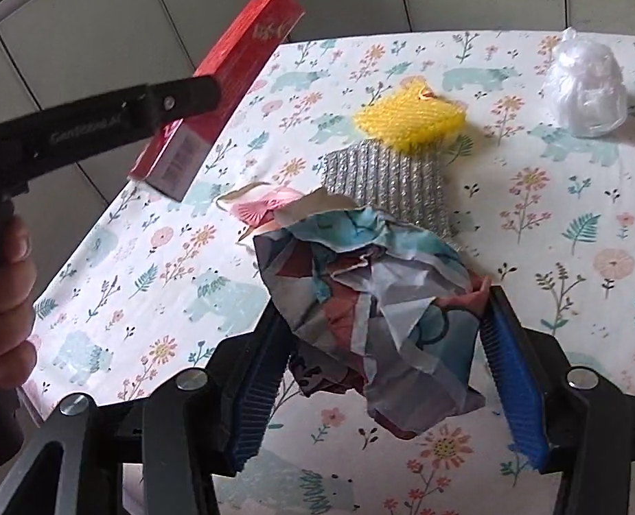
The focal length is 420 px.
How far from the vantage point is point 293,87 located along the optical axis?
1.303ft

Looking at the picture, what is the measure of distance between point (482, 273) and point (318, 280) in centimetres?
12.5

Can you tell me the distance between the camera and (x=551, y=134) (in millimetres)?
247

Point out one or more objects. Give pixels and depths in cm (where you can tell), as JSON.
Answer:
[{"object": "yellow net", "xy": [413, 121]}, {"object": "crumpled patterned paper wad", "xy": [379, 286], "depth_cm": 10.8}, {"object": "silver sheet", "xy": [386, 183], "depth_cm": 26.2}, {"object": "plastic ball", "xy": [588, 90], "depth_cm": 20.9}]

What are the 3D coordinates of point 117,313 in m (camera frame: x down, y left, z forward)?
(0.045, 0.146, 0.283)

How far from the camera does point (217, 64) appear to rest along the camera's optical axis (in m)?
0.202

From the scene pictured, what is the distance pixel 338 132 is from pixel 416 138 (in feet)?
0.268

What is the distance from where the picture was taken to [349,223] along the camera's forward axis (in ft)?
0.400

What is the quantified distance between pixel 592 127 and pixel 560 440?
23.9 cm

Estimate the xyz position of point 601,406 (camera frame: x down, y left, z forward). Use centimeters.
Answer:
(3.1, -5.1, 6.4)

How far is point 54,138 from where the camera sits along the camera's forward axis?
0.356 ft

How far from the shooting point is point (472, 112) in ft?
0.941

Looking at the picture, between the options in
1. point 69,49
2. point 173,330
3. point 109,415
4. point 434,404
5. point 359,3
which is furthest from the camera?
point 359,3

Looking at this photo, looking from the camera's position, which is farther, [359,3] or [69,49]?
[359,3]

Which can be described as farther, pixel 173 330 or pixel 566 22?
pixel 566 22

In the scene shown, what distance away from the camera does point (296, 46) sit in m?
0.439

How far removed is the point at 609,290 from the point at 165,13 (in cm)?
91.3

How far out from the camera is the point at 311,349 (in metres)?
0.114
